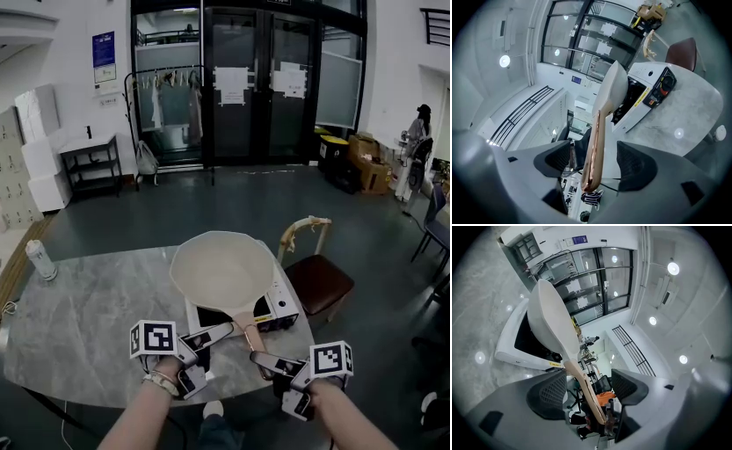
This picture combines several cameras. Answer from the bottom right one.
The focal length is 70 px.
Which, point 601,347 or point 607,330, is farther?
point 601,347

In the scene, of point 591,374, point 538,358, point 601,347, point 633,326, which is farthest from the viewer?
point 601,347

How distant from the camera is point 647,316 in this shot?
3.239 metres

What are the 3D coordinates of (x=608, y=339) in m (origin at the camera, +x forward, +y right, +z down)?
(4.584, 1.315, 0.103)

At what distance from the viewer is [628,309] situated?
3.608 meters

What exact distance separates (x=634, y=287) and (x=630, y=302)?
988mm

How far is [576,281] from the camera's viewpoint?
78.20 inches

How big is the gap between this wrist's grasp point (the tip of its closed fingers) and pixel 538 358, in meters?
0.191

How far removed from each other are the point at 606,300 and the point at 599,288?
0.759m

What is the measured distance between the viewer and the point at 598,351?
7065 millimetres

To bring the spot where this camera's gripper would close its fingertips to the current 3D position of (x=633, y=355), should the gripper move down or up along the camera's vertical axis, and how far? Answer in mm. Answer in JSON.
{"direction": "down", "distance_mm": 977}

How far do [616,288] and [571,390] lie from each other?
4.243m

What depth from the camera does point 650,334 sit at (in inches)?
135.09

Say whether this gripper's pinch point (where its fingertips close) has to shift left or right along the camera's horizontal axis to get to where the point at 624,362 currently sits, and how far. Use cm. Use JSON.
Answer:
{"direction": "right", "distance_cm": 195.6}

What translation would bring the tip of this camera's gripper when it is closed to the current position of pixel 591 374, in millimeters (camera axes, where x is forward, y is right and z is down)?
(1809, 25, 1092)

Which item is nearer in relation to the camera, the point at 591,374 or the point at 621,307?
the point at 591,374

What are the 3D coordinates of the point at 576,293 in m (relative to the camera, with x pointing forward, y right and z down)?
(2.374, -0.561, -1.798)

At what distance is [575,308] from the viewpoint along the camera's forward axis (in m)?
2.899

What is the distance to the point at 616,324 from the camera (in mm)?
4368

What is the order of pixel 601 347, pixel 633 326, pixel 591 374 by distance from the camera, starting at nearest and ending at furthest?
pixel 591 374 → pixel 633 326 → pixel 601 347

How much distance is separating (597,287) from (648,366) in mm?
4705

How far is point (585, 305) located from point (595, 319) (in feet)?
3.411

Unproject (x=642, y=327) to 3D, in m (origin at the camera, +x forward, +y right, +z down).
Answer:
(3.903, 3.701, -0.731)

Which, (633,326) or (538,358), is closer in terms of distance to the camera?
(538,358)

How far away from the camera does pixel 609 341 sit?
15.378ft

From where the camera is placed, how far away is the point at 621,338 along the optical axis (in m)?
4.050

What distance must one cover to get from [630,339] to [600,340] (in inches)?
89.39
